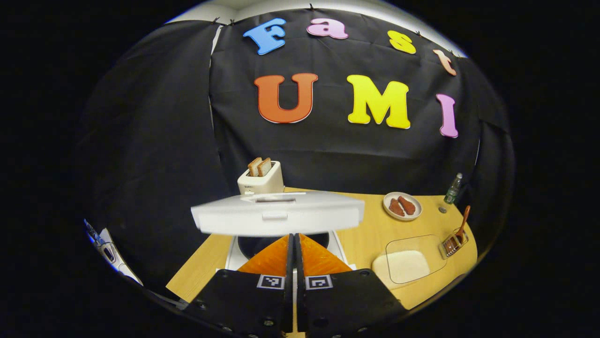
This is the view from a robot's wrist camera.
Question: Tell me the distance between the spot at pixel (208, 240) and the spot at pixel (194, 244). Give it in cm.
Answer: 43.9 centimetres.

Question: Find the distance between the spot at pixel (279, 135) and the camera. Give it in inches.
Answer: 27.7 inches.

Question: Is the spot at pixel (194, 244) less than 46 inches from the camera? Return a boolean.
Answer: True

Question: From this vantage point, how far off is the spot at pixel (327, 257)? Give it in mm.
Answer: 97 millimetres.

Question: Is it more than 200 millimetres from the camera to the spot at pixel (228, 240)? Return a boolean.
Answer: True

